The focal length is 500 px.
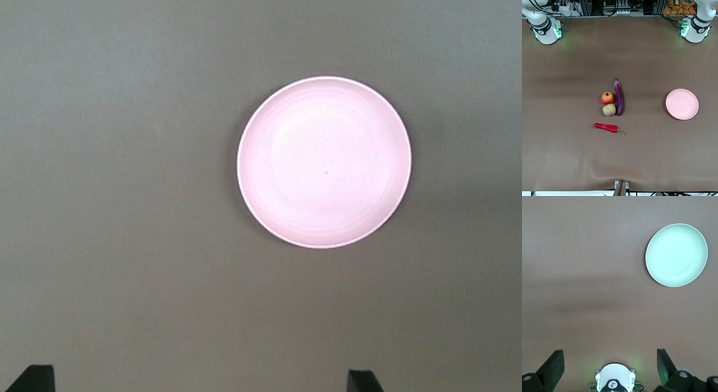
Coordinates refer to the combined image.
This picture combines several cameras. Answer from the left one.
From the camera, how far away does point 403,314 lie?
639 millimetres

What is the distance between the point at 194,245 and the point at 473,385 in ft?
1.345

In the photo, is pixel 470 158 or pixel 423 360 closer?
pixel 470 158

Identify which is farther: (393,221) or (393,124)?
(393,221)

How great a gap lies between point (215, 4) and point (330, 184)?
0.246 m

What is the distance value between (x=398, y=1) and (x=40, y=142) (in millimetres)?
450

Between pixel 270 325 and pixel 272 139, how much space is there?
0.789 ft

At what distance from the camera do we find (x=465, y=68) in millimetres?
579

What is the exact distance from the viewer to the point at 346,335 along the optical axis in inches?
25.40

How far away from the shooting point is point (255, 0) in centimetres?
56.2

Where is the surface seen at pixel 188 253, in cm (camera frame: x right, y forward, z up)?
(-9.3, 62.3, -7.3)

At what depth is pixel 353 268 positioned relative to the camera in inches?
24.68

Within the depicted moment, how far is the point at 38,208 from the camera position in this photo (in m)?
0.611

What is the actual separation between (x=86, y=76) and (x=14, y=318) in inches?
13.30

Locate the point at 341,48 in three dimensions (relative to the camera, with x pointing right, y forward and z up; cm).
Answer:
(9.1, 57.4, 16.6)

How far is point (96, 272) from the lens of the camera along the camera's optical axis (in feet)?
2.062

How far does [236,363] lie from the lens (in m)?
0.654

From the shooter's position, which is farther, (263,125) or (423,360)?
(423,360)

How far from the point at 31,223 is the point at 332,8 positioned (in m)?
0.449

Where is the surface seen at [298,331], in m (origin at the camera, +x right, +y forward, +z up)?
(0.049, 0.645, -0.177)

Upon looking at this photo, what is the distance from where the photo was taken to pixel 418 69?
22.78 inches
